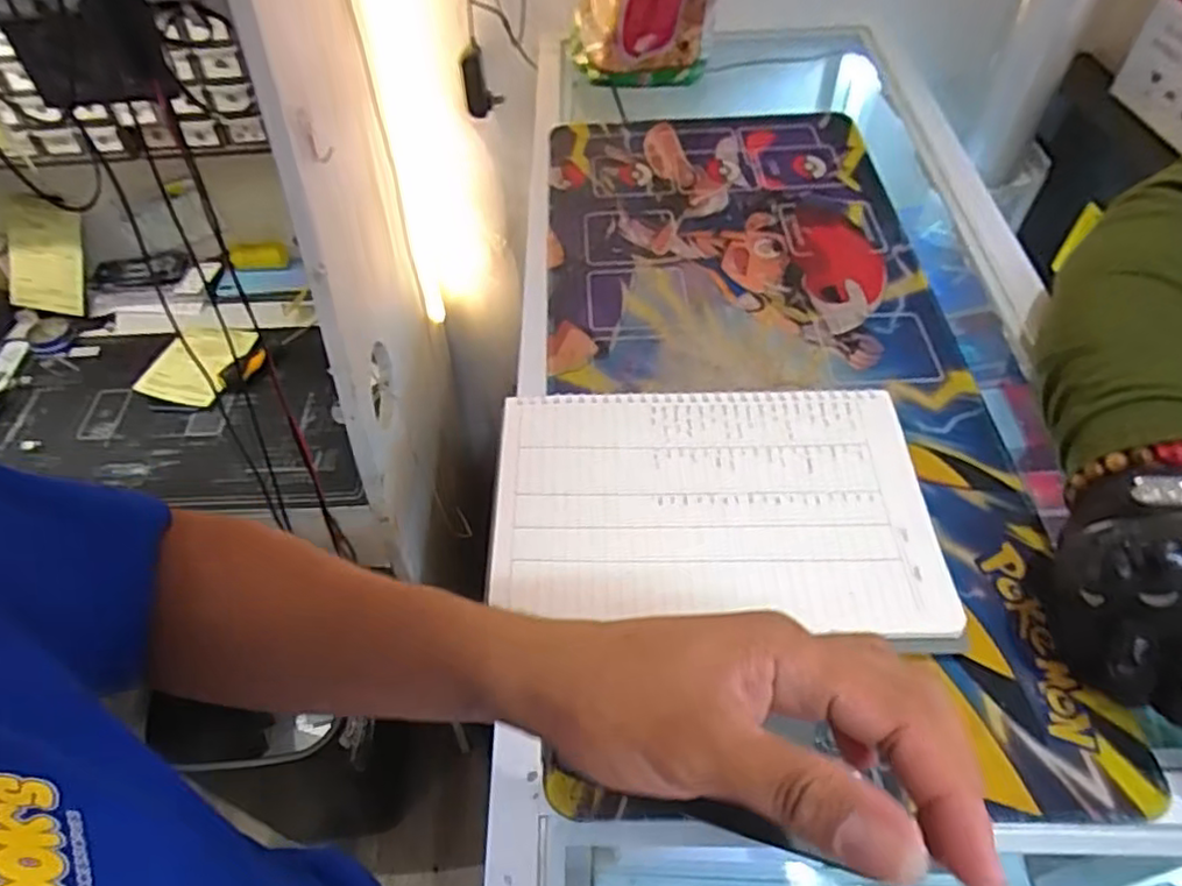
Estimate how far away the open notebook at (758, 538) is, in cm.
46.1
